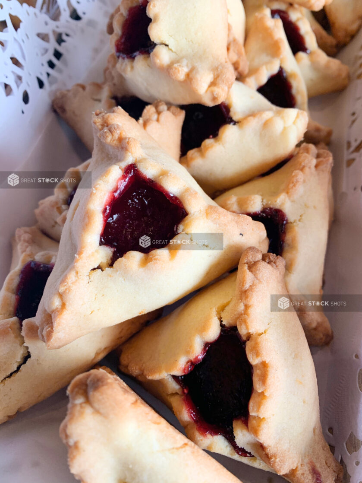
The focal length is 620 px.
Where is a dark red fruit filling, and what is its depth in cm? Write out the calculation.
Location: (219, 387)
Endpoints: (216, 434), (223, 328)
Apparent span = √((223 − 216)² + (434 − 328)²) = 106 px
True span ≈ 3.2 cm
Distance = focal length × true span ÷ apparent span = 620 × 3.2 ÷ 106 = 18.7 cm
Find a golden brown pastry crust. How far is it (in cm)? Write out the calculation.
Location: (133, 266)
Endpoints: (50, 347), (185, 169)
Apparent span = √((185 − 50)² + (347 − 169)²) = 223 px
True span ≈ 6.6 cm
Distance = focal length × true span ÷ apparent span = 620 × 6.6 ÷ 223 = 18.3 cm
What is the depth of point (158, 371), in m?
0.190
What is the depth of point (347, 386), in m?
0.195
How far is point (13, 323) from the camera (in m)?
0.196
